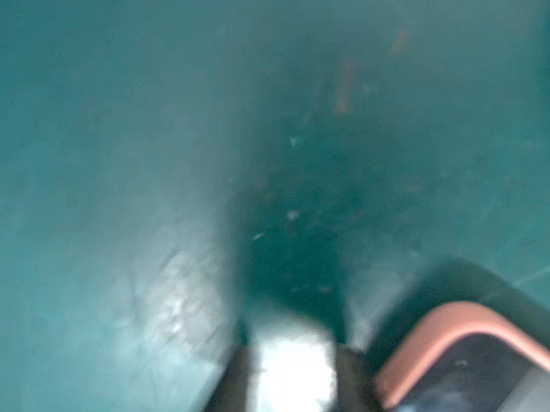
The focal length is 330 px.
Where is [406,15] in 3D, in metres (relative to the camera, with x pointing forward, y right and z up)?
(0.072, 0.031, 0.042)

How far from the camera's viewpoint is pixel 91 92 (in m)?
0.083

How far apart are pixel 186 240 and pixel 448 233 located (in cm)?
7.0

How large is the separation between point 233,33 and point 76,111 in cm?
4.4

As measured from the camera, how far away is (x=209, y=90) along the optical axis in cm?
8.1

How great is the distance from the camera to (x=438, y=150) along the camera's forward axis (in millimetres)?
80

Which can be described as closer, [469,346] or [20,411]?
[469,346]

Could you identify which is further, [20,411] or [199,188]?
[20,411]

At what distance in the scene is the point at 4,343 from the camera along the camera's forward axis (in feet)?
0.342

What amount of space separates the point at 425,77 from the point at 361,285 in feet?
0.175

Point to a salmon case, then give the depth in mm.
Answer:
(491, 406), 92 mm

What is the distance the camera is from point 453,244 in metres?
0.086

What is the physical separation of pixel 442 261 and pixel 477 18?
57 millimetres

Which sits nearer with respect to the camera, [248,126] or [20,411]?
[248,126]

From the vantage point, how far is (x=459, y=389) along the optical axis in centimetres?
9.1

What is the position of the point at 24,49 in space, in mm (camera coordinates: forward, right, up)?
(81, -60, 36)

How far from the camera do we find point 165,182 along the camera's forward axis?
8.8cm

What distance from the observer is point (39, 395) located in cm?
10.9
